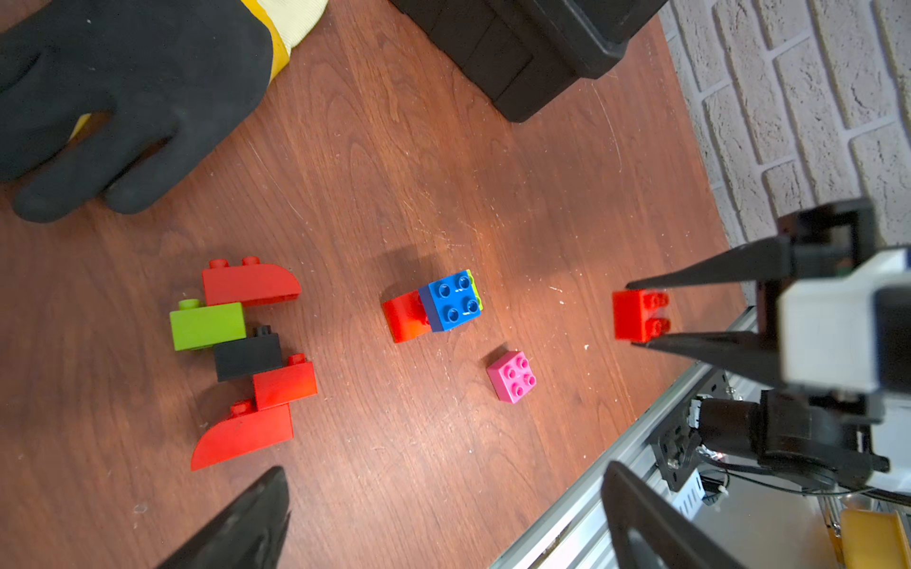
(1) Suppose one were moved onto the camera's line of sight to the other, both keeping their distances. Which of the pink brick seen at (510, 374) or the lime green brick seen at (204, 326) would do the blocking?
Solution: The lime green brick.
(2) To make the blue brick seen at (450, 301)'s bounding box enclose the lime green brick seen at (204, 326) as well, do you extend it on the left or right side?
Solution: Left.
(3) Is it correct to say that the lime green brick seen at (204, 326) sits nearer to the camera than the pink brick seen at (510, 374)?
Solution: Yes.
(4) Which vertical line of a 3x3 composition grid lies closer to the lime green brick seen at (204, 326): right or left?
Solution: Left.
